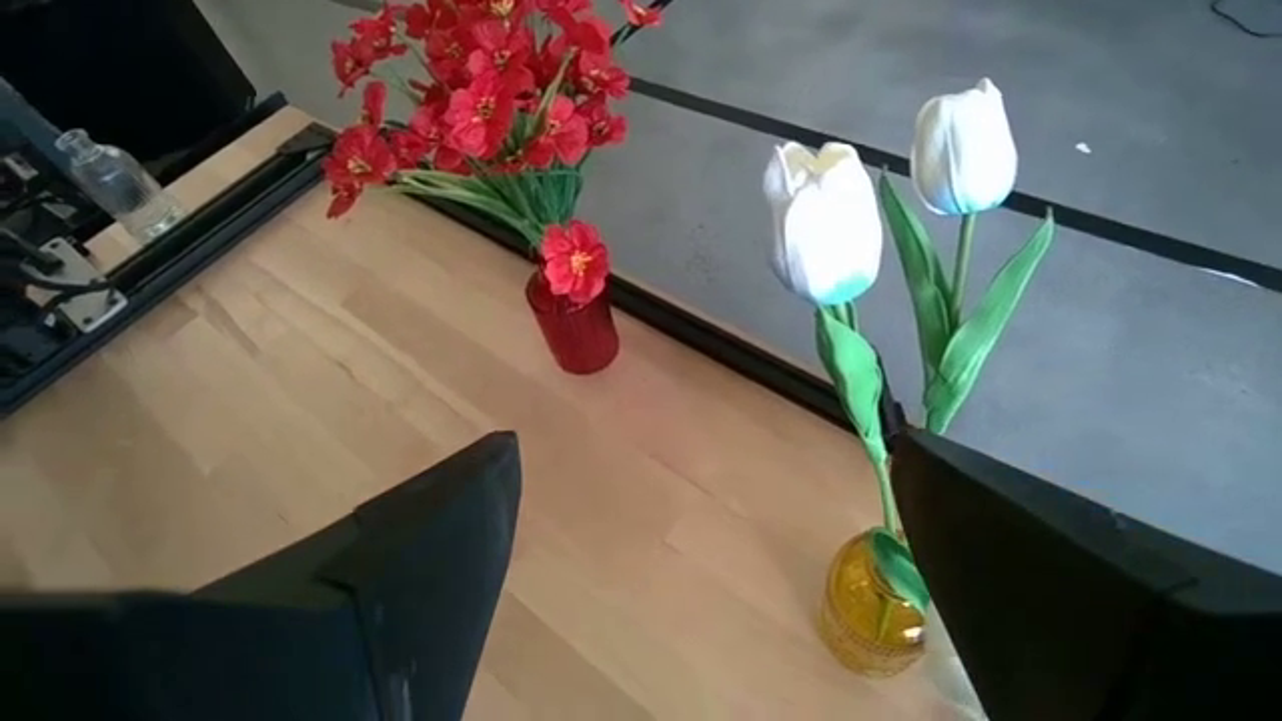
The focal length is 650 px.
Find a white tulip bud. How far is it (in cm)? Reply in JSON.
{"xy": [964, 143], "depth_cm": 23.6}
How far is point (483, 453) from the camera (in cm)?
9.6
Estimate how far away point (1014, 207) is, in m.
1.85
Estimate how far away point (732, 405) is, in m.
0.54
